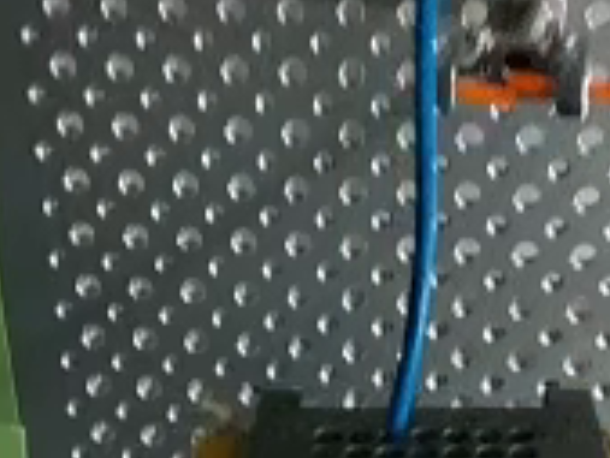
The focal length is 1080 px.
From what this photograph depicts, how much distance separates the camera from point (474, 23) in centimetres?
35.3

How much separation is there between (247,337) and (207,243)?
38mm

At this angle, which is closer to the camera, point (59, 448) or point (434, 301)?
point (434, 301)

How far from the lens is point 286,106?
37.4cm

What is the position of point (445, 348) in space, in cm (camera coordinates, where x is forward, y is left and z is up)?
(38.5, -5.0, -4.3)

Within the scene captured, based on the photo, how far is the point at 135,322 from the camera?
40.9 centimetres

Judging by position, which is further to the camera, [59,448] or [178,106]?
[59,448]

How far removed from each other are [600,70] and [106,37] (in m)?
0.165

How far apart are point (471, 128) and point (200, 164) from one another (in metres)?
0.095

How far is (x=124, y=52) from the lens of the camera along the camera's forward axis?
1.251 feet

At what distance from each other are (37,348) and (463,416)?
31.0cm

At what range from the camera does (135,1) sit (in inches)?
14.80

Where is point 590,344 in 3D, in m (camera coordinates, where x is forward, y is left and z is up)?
(0.373, -0.100, -0.040)

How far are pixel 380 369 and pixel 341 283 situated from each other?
0.036 m

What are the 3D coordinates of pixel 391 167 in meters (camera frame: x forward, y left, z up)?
(0.373, -0.030, 0.021)

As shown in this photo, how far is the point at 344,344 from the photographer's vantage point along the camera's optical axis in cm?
39.3

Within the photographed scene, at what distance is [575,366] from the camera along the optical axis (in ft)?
1.243

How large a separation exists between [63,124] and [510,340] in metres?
0.174

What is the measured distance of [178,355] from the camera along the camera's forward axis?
408 millimetres

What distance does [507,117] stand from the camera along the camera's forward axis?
14.12 inches
